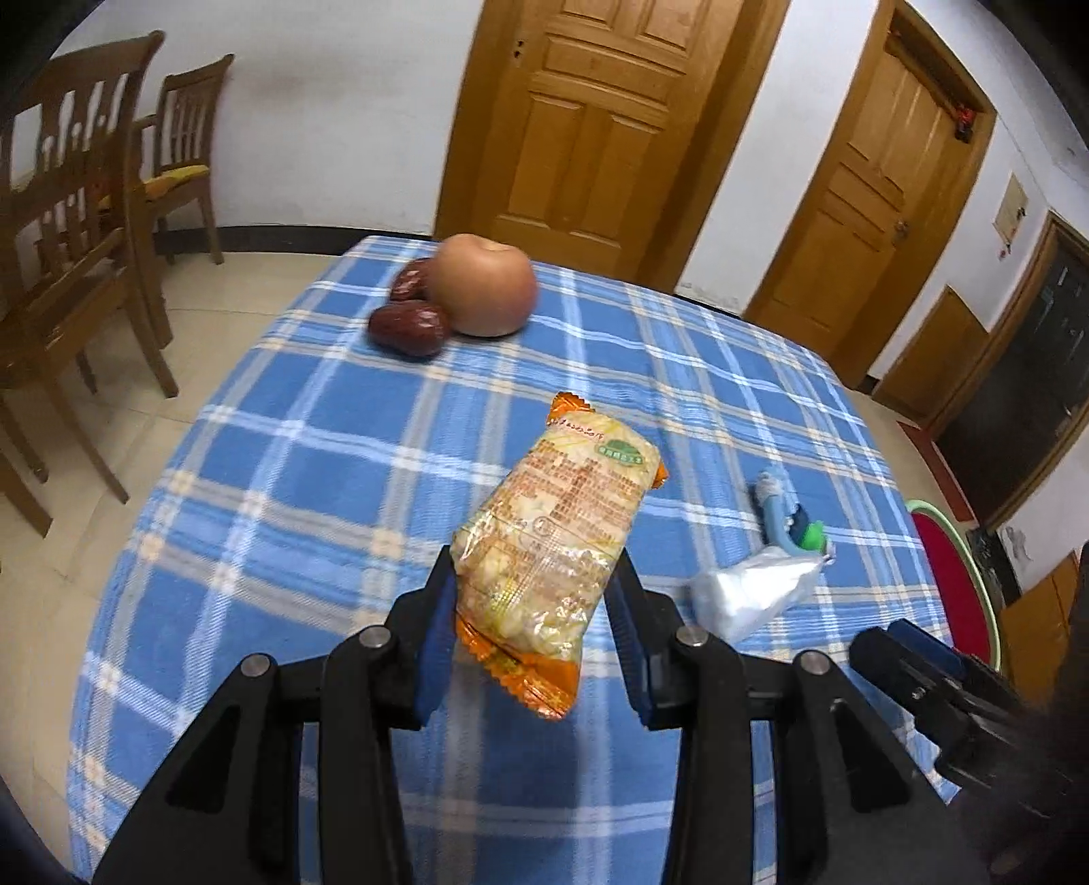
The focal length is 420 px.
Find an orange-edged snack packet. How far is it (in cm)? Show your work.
Position in the image: (535, 557)
Endpoints: (470, 519), (609, 576)
Size in the image = √((609 − 470)² + (576 − 519)²) = 150 px
Physical size ≈ 4.0 cm
Distance from the camera = focal length × physical size / size in the image = 420 × 4.0 / 150 = 11.2 cm
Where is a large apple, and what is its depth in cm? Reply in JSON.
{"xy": [482, 281], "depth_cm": 23.5}
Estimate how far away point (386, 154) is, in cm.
113.6
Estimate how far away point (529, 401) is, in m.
0.241
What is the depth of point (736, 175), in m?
1.167
